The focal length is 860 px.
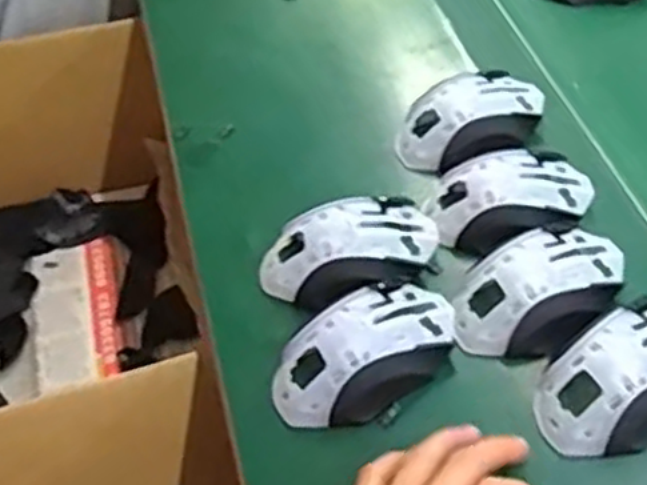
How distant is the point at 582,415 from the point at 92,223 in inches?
25.07

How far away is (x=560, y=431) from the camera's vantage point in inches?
18.41

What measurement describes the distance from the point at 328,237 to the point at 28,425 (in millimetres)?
224

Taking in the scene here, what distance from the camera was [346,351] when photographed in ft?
1.635

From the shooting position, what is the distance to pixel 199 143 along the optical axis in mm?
688

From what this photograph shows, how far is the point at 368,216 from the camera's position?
56.9 centimetres

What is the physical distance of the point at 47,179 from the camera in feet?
3.185

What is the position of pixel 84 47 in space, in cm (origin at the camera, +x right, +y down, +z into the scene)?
(-22.8, -19.1, 87.8)

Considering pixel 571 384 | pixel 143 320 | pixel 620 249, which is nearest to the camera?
pixel 571 384

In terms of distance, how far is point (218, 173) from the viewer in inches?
26.13

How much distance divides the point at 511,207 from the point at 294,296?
153 millimetres

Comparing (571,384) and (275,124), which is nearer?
(571,384)

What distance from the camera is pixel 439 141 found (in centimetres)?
62.1

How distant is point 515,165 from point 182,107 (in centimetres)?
28.1

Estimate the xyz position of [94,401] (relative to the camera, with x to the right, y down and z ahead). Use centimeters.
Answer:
(-14.4, 10.2, 58.1)

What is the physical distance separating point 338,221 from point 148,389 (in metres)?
0.165

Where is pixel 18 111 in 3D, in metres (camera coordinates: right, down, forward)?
(-0.302, -0.133, 0.917)

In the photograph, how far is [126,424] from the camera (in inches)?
23.13

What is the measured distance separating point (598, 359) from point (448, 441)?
0.097 meters

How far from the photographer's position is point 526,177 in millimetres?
567

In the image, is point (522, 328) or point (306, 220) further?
point (306, 220)

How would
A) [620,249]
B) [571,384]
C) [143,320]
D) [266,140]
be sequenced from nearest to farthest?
[571,384]
[620,249]
[266,140]
[143,320]

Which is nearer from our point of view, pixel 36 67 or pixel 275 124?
pixel 275 124
